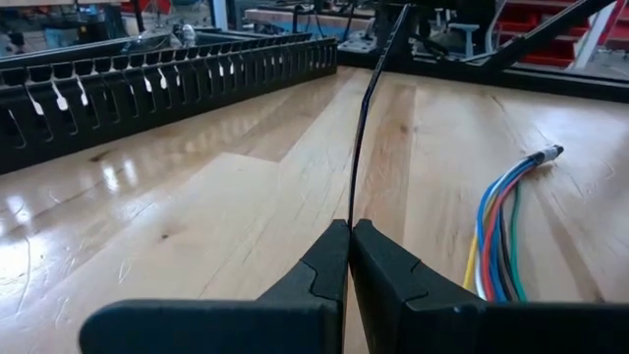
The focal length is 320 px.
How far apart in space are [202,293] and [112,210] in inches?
3.12

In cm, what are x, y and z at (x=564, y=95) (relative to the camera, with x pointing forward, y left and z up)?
(43.1, -34.0, 11.5)

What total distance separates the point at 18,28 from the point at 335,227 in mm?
3961

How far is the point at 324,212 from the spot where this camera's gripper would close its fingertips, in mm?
69

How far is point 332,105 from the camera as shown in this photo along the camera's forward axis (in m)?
0.33

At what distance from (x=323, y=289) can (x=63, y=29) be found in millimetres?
3976

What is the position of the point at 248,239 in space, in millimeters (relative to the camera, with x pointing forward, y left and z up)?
(156, 34, -29)

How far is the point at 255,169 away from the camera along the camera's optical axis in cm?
21.2

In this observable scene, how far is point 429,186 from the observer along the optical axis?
209 millimetres

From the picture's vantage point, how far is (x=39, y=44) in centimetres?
290.4

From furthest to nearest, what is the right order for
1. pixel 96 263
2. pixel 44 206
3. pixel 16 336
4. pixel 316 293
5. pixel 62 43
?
pixel 62 43, pixel 44 206, pixel 96 263, pixel 16 336, pixel 316 293

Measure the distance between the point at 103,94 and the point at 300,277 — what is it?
22.6cm

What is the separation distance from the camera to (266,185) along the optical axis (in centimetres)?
19.8

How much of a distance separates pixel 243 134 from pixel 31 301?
0.17 m

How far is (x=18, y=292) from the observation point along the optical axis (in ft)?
0.40

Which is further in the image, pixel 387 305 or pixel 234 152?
pixel 234 152

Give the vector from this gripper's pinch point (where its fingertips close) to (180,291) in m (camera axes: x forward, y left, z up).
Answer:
(0.019, 0.065, -0.026)

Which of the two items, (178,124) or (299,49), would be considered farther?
(299,49)

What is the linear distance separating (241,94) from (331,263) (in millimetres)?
280

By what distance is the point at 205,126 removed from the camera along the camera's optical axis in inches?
10.49

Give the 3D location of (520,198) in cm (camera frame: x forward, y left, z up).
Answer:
(20.3, -13.1, -1.2)

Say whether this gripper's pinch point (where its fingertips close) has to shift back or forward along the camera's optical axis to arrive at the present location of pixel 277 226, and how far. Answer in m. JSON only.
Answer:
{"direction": "forward", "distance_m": 0.056}

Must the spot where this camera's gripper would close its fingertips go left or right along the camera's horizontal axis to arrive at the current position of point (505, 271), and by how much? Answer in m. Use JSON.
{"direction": "right", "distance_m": 0.078}

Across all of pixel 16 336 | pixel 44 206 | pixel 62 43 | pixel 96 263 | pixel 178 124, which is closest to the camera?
pixel 16 336

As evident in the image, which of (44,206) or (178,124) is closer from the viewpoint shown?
(44,206)

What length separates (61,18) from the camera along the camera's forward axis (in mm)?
2960

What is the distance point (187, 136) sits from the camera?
25.0cm
